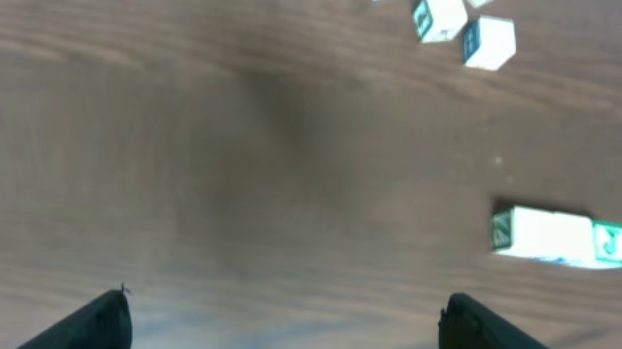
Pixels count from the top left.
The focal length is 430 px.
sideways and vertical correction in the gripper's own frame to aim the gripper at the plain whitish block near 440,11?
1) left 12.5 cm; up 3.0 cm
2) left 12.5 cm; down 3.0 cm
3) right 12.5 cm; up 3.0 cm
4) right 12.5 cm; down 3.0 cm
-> 3
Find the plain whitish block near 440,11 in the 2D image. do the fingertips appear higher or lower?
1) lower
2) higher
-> 1
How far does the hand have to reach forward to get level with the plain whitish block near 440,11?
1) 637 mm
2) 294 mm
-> 2
